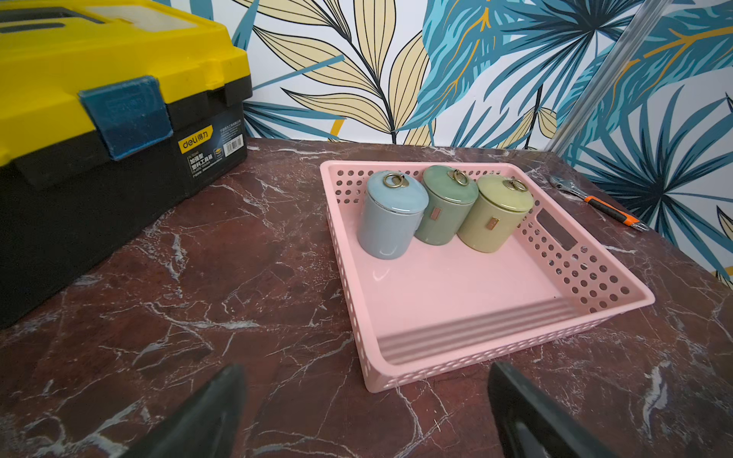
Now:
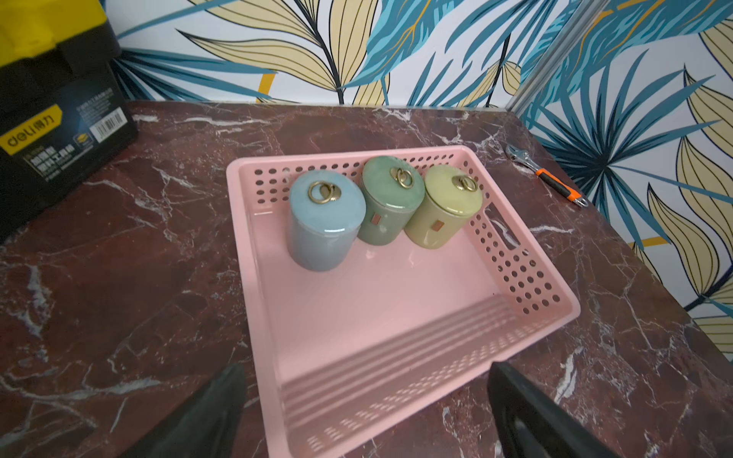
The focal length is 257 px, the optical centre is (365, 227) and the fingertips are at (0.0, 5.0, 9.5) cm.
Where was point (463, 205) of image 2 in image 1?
[516, 202]
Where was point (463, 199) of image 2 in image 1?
[515, 197]
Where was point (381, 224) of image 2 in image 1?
[439, 219]
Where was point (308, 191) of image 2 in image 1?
[382, 179]
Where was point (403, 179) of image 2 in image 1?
[460, 179]
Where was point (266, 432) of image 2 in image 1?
[366, 353]
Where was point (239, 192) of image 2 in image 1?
[330, 181]
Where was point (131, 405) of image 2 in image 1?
[237, 338]
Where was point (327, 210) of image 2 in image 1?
[397, 193]
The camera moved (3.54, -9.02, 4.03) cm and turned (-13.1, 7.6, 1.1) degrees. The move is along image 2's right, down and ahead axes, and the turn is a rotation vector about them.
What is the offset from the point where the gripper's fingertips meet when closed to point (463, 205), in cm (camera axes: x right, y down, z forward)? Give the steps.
Same point in image 1: (516, 202)
Lens distortion: small
Without the rotation = (516, 202) rotated by (13.1, -7.6, -1.1) degrees = (478, 141)
Shift in y = 141 - 205 = -64 px
Pixels from centre = 141 - 227 = -86 px
Depth = (focal length · move down - pixels from centre · move ahead) / shift = (257 · (-9.02) - (-86) · 4.03) / (-64) = (-2318.14 - (-346.58)) / (-64) = -1971.56 / (-64) = 30.8 cm
Right of the camera ≈ 11.7 cm
Down from the camera ≈ -2.4 cm
Offset = (right, down, depth) - fingertips = (11.7, -2.4, 30.8) - (0.0, 5.0, 9.5) = (11.7, -7.4, 21.3) cm
Between the fingers? no
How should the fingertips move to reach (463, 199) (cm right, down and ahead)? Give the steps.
Same point in image 1: (515, 197)
Lens distortion: small
Without the rotation = (515, 197) rotated by (13.1, -7.6, -1.1) degrees = (478, 136)
Shift in y = 136 - 199 = -63 px
Pixels from centre = 136 - 227 = -91 px
Depth = (focal length · move down - pixels from centre · move ahead) / shift = (257 · (-9.02) - (-91) · 4.03) / (-63) = (-2318.14 - (-366.73)) / (-63) = -1951.41 / (-63) = 31.0 cm
Right of the camera ≈ 11.8 cm
Down from the camera ≈ -3.2 cm
Offset = (right, down, depth) - fingertips = (11.8, -3.2, 31.0) - (0.0, 5.0, 9.5) = (11.8, -8.2, 21.5) cm
Between the fingers? no
